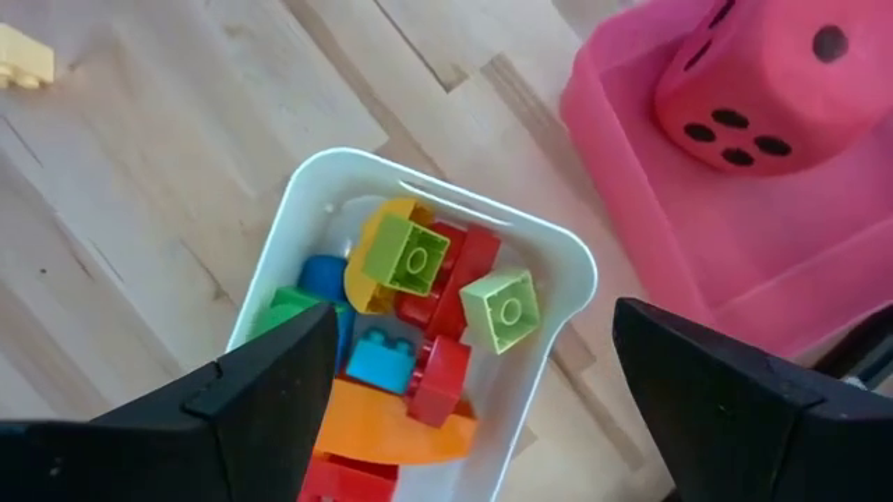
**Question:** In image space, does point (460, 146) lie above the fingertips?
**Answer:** yes

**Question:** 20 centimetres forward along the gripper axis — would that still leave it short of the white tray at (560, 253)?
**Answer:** no

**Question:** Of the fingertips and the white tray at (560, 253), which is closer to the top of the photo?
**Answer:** the white tray at (560, 253)

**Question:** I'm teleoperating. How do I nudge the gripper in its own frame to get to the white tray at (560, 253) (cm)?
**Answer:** 4 right, 2 down, 11 forward

